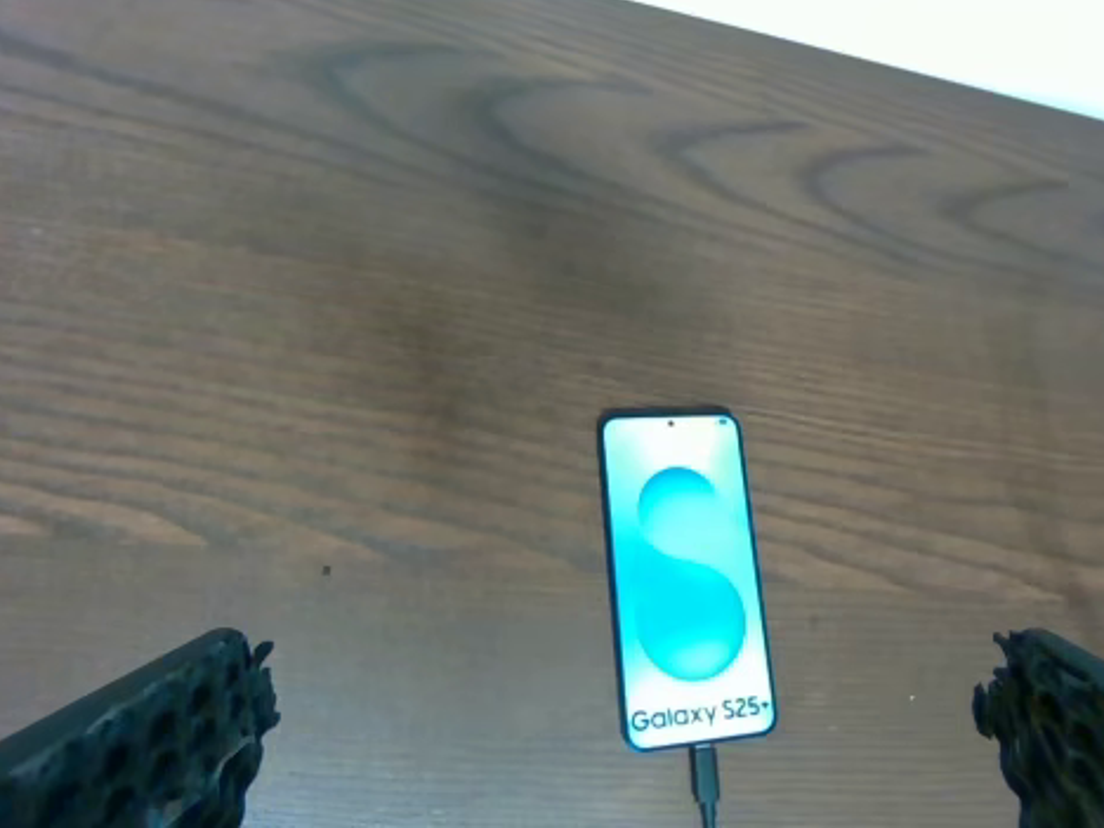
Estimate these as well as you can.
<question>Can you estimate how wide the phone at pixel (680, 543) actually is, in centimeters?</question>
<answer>7.5 cm, roughly.</answer>
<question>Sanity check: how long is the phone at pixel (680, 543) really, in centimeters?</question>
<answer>Around 15.7 cm, longest side.</answer>
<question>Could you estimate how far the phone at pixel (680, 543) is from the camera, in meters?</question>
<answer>That's 0.374 m.</answer>
